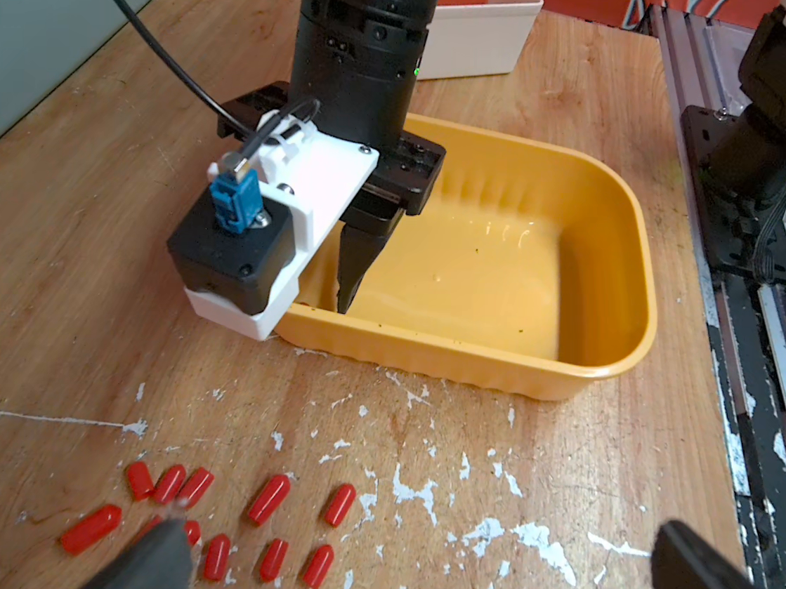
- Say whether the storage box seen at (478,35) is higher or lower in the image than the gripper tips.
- higher
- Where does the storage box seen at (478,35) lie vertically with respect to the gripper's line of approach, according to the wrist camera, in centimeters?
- up 7.6 cm
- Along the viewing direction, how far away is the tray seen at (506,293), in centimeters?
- 33.9 cm
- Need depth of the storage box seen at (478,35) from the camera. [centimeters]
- 44.6 cm
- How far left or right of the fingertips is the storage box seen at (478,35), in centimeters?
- right 6.2 cm
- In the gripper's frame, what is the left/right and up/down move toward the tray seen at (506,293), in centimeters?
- right 6.7 cm / down 7.6 cm
